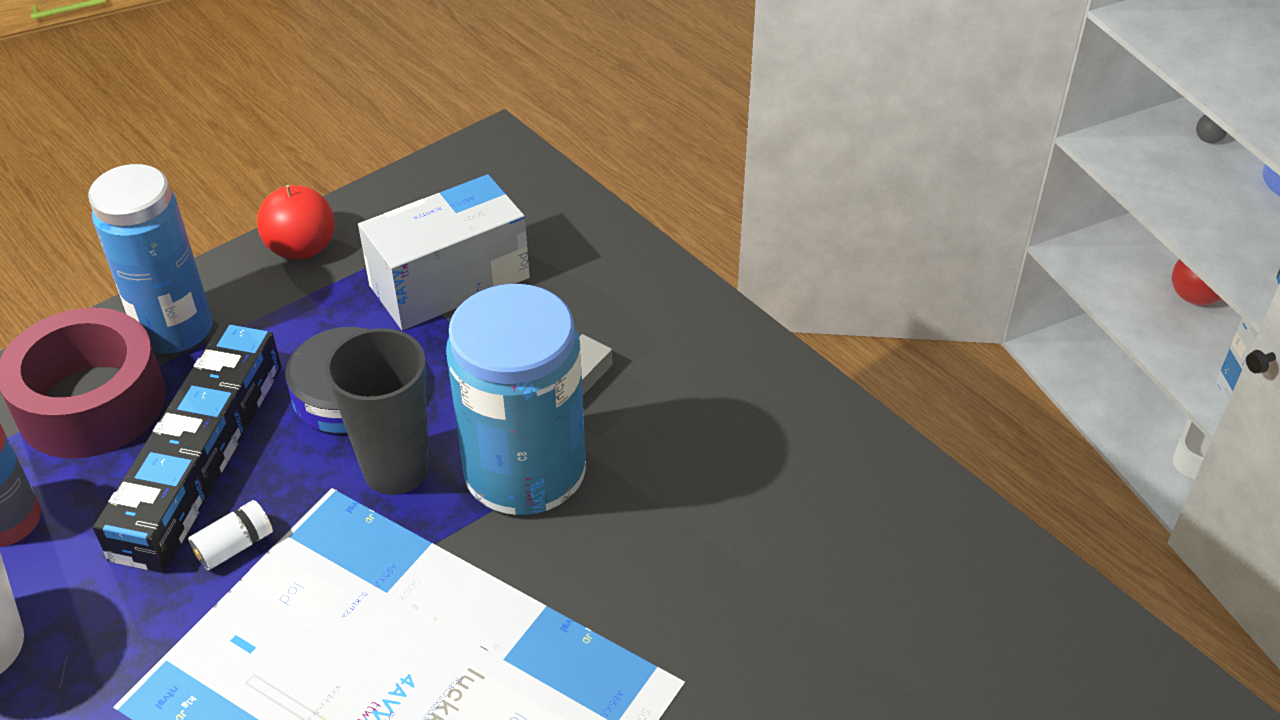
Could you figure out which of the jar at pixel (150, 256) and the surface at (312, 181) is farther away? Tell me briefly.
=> Looks like the surface at (312, 181).
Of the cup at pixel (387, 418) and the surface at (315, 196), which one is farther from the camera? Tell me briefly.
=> It would be the surface at (315, 196).
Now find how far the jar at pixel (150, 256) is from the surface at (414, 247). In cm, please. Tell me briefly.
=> About 19.4 centimeters apart.
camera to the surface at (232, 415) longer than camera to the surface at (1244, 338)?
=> nope
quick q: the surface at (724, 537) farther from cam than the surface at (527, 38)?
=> nope
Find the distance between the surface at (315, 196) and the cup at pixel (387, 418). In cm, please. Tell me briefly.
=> Somewhere around 29.6 centimeters.
